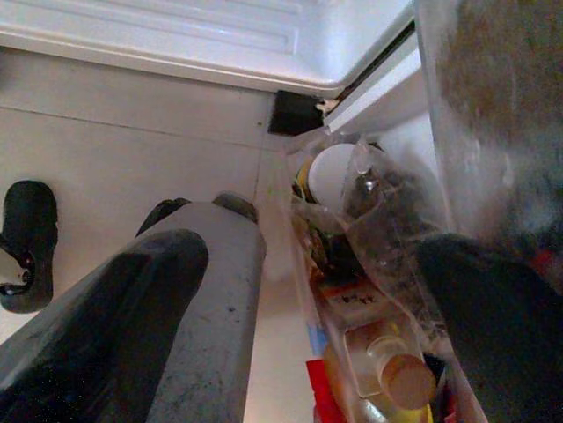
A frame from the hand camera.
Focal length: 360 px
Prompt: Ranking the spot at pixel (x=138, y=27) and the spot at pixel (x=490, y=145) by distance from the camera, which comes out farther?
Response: The spot at pixel (x=138, y=27)

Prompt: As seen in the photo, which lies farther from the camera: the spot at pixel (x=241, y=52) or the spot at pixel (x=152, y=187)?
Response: The spot at pixel (x=152, y=187)

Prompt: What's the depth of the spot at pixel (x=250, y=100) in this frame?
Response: ~55.6 centimetres

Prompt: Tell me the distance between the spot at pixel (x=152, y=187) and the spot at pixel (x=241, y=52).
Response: ~25.4 centimetres

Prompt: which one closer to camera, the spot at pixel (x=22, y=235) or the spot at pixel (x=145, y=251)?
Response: The spot at pixel (x=145, y=251)

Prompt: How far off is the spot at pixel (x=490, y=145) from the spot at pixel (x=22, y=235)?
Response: ~62.7 centimetres

